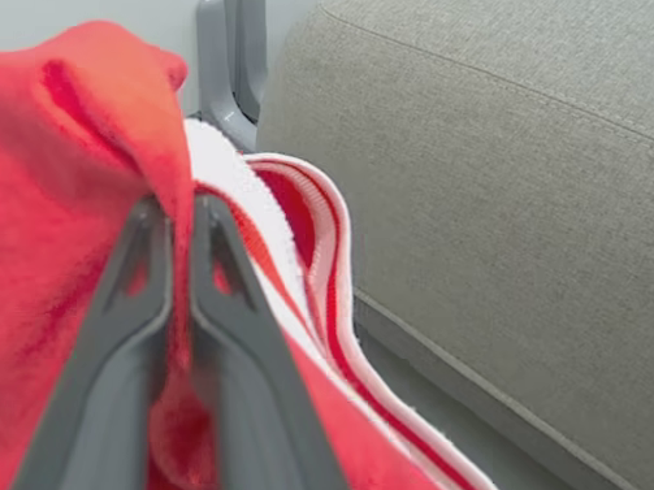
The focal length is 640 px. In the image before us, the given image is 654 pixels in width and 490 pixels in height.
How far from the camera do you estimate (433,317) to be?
524 millimetres

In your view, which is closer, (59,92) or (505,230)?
(59,92)

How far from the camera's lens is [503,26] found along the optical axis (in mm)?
455

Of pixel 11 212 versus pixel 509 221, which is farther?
pixel 509 221

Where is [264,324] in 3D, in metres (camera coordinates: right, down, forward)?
(-0.008, 0.010, 0.081)

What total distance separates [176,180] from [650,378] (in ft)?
1.31

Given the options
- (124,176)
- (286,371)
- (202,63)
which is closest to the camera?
(286,371)

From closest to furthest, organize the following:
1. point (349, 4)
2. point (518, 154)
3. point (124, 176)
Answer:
point (124, 176) → point (518, 154) → point (349, 4)

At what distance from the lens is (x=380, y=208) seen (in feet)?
1.65

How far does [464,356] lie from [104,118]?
461mm

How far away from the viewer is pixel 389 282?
538 millimetres

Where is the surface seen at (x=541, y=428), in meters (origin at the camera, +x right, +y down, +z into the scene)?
(0.147, 0.127, 0.507)

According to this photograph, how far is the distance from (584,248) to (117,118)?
370 mm

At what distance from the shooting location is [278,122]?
0.55 meters

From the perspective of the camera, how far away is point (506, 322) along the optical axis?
479 mm

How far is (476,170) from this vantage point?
44.2 cm

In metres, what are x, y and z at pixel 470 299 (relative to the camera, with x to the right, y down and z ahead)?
(0.097, 0.037, 0.488)

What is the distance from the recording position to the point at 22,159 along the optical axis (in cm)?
10.2

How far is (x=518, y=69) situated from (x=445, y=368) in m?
0.24

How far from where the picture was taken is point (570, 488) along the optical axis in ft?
1.95

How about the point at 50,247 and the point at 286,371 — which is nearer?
the point at 286,371

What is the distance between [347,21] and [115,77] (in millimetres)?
427

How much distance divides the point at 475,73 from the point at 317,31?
0.13 metres
